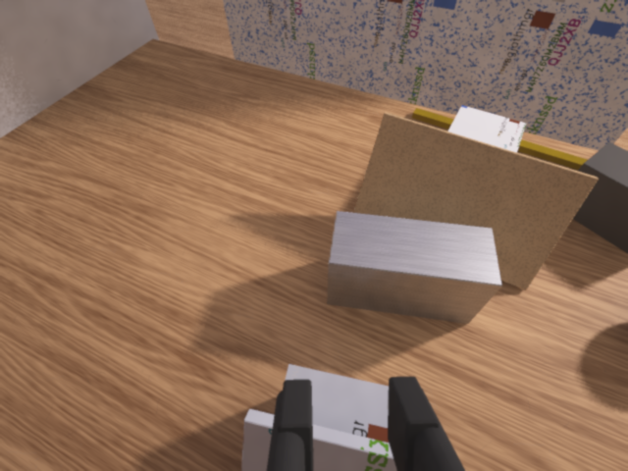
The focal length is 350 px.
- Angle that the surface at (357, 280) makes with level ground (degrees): 90
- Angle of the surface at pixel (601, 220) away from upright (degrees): 0
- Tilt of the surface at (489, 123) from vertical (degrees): 90
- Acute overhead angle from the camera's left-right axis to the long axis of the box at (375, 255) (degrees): 9
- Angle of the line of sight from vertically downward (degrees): 36
